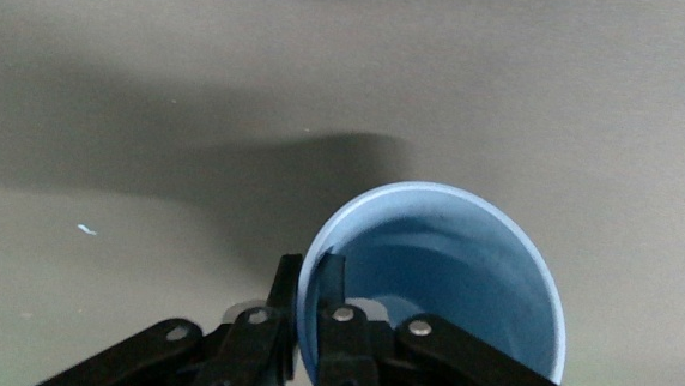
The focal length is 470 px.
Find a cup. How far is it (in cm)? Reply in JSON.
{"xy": [459, 271], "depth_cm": 17.9}
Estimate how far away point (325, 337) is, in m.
0.11
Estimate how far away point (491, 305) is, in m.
0.17
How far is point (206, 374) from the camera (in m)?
0.09
